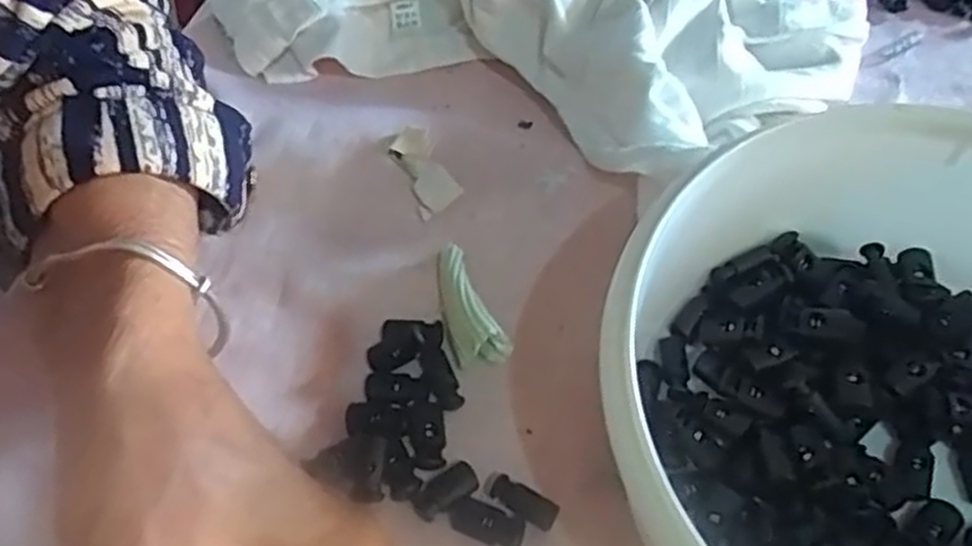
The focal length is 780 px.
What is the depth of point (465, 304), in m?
0.261
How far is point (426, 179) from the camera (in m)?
0.294
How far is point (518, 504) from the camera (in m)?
0.238
